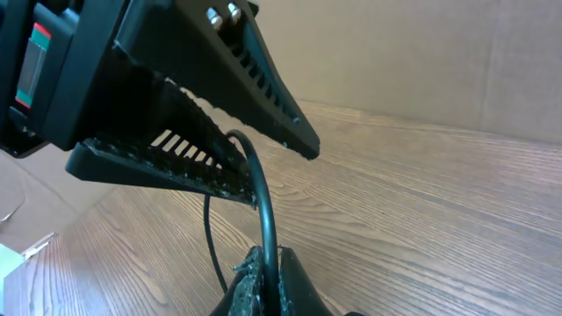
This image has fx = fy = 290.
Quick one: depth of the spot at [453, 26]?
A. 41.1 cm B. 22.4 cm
A

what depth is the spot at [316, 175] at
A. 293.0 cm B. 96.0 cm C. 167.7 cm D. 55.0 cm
D

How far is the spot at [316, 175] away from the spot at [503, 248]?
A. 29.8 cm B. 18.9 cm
A

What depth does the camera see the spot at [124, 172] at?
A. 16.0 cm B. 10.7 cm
B

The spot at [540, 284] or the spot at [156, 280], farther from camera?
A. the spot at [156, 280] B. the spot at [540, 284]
A

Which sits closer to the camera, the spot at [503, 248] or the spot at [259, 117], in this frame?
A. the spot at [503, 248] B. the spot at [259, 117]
B

